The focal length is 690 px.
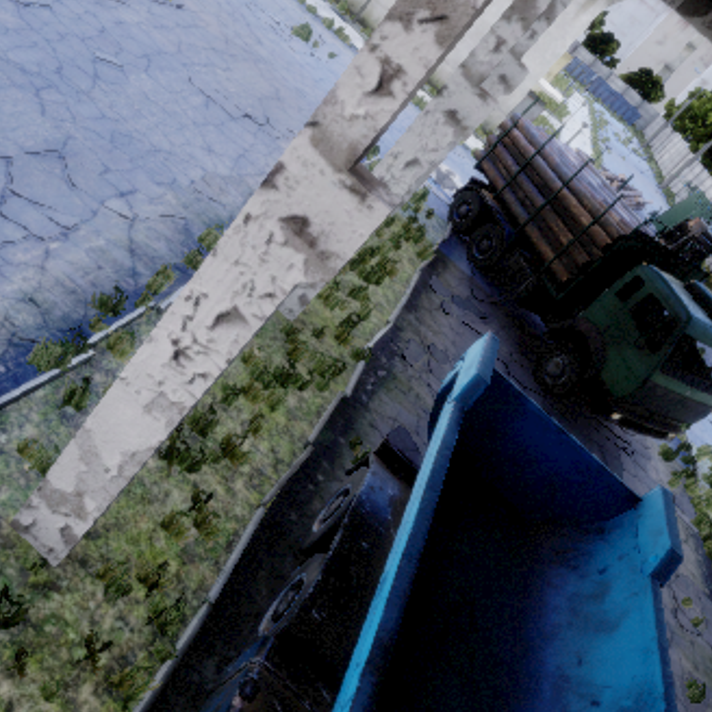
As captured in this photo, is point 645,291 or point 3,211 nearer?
point 3,211

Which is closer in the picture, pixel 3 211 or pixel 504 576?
pixel 504 576

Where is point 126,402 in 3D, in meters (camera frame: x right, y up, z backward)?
(-1.85, -0.34, -5.58)

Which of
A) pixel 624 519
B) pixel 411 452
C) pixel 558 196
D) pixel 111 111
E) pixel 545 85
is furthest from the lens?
pixel 545 85

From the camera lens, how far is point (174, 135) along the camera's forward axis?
13397 millimetres

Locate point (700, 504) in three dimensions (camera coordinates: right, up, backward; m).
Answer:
(8.20, -3.41, -17.56)

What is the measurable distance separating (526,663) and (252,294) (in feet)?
15.7

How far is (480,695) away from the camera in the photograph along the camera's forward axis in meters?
6.68

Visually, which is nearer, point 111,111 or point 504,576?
point 504,576

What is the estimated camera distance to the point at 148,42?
15.5m

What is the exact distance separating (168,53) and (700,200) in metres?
32.2

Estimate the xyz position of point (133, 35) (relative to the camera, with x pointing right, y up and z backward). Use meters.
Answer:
(-5.18, 7.48, -15.16)

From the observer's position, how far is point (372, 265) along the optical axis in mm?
14279

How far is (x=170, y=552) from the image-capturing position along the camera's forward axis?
764 centimetres

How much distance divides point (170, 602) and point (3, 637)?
1.64m

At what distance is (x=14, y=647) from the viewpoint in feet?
20.0

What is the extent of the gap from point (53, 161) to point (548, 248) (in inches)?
452

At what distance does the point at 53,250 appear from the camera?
30.4 ft

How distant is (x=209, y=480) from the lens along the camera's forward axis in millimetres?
8569

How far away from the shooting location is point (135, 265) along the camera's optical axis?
10158 mm

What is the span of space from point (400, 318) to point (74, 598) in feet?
29.9

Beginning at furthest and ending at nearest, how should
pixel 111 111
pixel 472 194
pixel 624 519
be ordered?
pixel 472 194 → pixel 111 111 → pixel 624 519

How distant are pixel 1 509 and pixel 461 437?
5.20 metres
